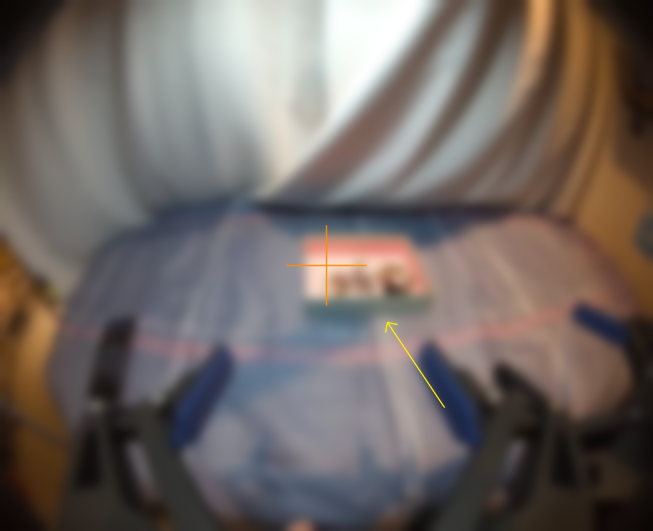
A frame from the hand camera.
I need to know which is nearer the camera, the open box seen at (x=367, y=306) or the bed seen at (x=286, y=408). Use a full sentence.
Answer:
In the comparison between the open box seen at (x=367, y=306) and the bed seen at (x=286, y=408), the closer to the camera is the bed.
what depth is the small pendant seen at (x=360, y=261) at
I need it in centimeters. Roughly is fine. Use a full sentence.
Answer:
Relative to the camera, the small pendant seen at (x=360, y=261) sits at a depth of 47 cm.
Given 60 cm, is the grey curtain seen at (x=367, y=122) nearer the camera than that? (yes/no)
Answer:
yes
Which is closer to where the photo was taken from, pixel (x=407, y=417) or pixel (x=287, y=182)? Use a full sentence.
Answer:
Measured from the camera, the closer of pixel (x=407, y=417) and pixel (x=287, y=182) is pixel (x=407, y=417).
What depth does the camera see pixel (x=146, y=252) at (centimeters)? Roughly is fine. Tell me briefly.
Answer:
From the lens, pixel (x=146, y=252) is about 48 cm away.
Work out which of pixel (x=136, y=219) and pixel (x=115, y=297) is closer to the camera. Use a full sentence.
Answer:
Looking at pixel (x=136, y=219) and pixel (x=115, y=297), what sits nearer the lens is pixel (x=115, y=297).
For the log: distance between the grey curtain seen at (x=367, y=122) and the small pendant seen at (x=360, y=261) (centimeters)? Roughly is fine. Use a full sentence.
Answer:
The straight-line distance between the grey curtain seen at (x=367, y=122) and the small pendant seen at (x=360, y=261) is 25 cm.
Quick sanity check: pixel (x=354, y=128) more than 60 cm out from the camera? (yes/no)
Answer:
no
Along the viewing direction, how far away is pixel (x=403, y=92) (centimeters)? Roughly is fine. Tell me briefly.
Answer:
The distance between the lens and pixel (x=403, y=92) is 28 cm.
